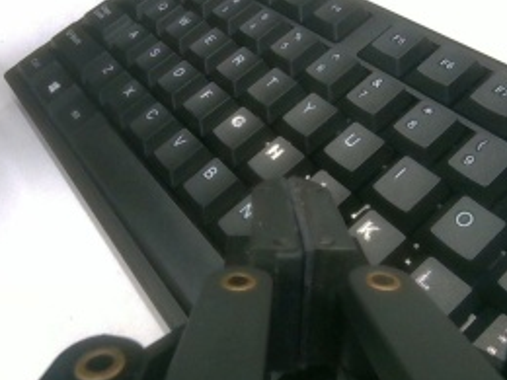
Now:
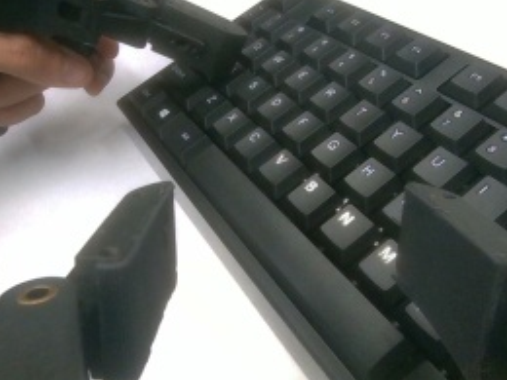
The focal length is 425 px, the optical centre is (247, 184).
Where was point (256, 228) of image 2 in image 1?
[146, 224]
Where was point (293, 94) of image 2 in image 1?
[199, 62]
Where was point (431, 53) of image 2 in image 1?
[352, 12]
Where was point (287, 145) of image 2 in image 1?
[188, 122]
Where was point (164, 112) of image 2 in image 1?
[54, 85]
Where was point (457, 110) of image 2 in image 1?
[376, 78]
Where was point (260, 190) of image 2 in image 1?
[153, 176]
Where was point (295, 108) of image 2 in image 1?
[199, 78]
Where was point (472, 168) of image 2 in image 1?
[390, 147]
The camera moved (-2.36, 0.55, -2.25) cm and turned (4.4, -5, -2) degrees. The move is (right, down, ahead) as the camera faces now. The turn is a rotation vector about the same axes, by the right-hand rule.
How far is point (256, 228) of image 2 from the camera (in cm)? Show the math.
Match in image 1: (146, 224)
Lens distortion: small
Corrected for the turn = (146, 224) rotated by (-4.4, 5, 2) degrees = (182, 253)
Disparity in x = 182 - 256 = -74 px
Pixels from centre = 182 - 247 = -65 px
Depth = (focal length * move right - pixels from centre * move ahead) / disparity = (425 * (-2.36) - (-65) * (-2.25)) / (-74) = (-1003 - 146.25) / (-74) = -1149.25 / (-74) = 15.5 cm
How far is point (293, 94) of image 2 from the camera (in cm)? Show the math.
Match in image 1: (199, 62)
Lens distortion: small
Corrected for the turn = (199, 62) rotated by (-4.4, 5, 2) degrees = (240, 96)
Disparity in x = 240 - 293 = -53 px
Pixels from centre = 240 - 247 = -7 px
Depth = (focal length * move right - pixels from centre * move ahead) / disparity = (425 * (-2.36) - (-7) * (-2.25)) / (-53) = (-1003 - 15.75) / (-53) = -1018.75 / (-53) = 19.2 cm
